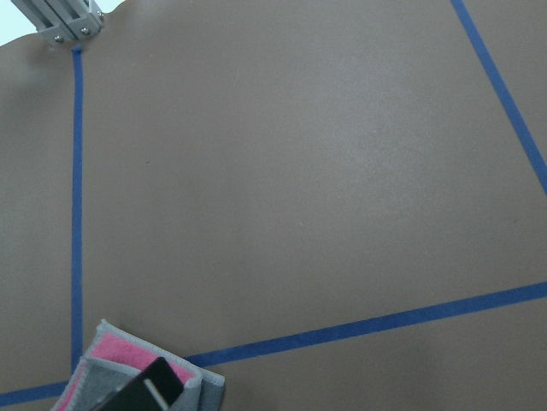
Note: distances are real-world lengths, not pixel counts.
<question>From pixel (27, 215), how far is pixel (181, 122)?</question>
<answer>About 17.4cm.</answer>
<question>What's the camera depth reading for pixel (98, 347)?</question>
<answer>About 32.0cm.</answer>
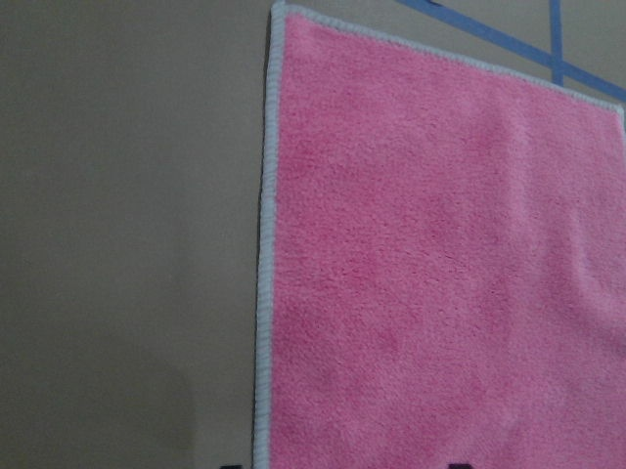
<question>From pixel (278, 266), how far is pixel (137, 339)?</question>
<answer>About 5.8cm.</answer>
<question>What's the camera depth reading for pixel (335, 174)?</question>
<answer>About 19.5cm.</answer>
